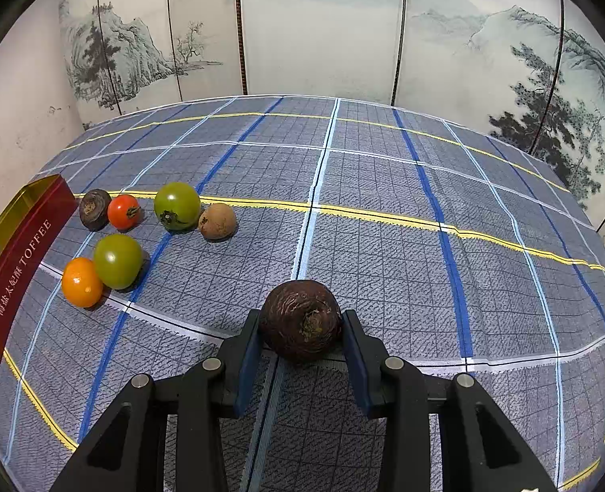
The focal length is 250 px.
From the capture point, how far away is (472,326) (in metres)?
0.119

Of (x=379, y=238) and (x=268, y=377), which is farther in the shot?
(x=379, y=238)

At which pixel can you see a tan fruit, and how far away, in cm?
[217, 221], 15.3 cm

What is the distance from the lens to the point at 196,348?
115 mm

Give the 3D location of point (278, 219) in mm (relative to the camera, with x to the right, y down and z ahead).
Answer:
(-18, -19, 177)

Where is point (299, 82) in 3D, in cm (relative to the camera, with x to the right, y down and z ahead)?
(-0.7, -53.1, 66.9)

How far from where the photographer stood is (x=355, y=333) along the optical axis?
95 mm

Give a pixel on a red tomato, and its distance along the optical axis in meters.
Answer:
(124, 211), 0.162 meters

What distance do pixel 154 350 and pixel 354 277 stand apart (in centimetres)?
12.7

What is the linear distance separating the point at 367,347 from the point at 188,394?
0.066 metres

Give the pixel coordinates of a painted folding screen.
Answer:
[323, 39]

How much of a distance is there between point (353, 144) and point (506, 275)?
212 millimetres

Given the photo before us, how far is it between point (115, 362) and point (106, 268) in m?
0.058

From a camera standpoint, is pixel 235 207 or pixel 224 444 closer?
pixel 224 444

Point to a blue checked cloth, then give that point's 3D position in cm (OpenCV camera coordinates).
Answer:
(383, 223), at (6.1, -1.7, 17.7)

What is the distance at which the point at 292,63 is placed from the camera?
62.1cm

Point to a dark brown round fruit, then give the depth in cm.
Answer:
[301, 321], 10.2 cm

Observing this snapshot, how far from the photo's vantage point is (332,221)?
0.177 meters

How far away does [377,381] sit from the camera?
6.9 centimetres

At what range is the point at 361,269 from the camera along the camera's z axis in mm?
149

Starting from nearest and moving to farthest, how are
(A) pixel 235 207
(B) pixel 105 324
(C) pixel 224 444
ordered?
1. (C) pixel 224 444
2. (B) pixel 105 324
3. (A) pixel 235 207

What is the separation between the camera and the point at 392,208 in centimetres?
18.8
